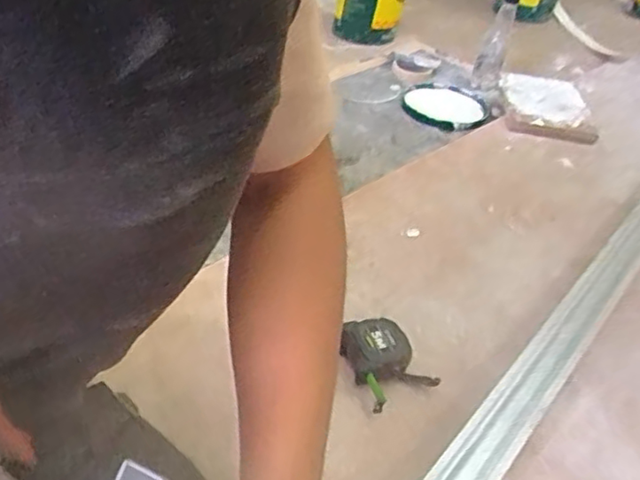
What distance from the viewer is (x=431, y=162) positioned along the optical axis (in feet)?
3.523

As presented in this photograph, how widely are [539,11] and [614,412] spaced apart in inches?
58.31

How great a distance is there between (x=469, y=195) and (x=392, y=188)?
11.7 centimetres

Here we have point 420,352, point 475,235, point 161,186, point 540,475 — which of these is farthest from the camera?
point 475,235

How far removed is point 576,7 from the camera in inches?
91.70

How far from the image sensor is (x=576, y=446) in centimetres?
63.9

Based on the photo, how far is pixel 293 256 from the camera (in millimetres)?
362

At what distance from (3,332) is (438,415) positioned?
1.596ft

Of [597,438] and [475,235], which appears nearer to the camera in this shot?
[597,438]

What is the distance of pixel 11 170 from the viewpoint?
143 millimetres

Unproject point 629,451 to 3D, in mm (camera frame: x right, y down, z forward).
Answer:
(301, 212, 646)

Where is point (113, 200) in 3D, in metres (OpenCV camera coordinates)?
(-0.055, -0.010, 0.153)

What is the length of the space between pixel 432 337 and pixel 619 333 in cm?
23.1

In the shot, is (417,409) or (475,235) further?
(475,235)

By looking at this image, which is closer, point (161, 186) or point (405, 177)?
point (161, 186)

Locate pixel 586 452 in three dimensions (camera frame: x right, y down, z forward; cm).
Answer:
(25.7, 21.2, 63.3)

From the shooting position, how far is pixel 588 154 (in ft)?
3.621

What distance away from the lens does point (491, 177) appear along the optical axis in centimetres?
103.8

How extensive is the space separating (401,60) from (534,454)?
104.8 cm

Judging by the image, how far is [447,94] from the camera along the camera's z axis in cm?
137.3

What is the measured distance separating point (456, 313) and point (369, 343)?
0.511 ft

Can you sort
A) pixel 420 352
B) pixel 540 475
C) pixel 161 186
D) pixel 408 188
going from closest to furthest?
pixel 161 186 → pixel 540 475 → pixel 420 352 → pixel 408 188

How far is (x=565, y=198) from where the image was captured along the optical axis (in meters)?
0.969
